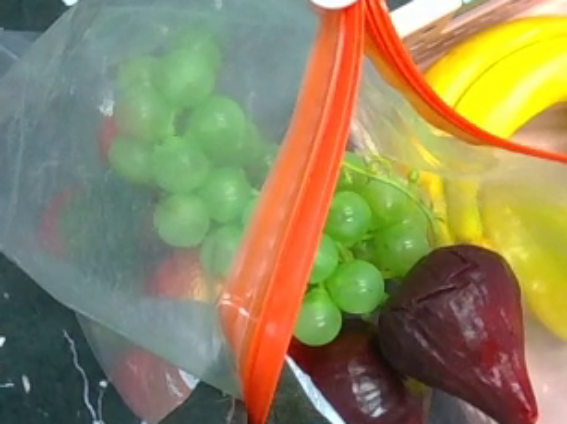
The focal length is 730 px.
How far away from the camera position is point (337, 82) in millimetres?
107

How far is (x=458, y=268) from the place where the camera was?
230 millimetres

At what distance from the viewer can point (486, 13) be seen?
0.34m

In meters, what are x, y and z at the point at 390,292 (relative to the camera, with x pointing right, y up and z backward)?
(0.037, -0.028, -0.250)

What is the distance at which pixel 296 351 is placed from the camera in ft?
0.83

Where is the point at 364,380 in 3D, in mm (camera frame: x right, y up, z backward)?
(28, -59, -248)

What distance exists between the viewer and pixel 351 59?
0.352ft

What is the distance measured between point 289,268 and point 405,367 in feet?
0.46

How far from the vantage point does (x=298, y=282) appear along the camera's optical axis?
110mm

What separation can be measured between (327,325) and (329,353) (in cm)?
1.3

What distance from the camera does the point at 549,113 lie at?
15.20 inches

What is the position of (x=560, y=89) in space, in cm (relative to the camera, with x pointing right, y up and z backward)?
(11.9, 5.2, -31.8)

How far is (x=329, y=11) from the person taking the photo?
0.350ft

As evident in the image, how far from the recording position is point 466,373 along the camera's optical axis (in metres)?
0.22
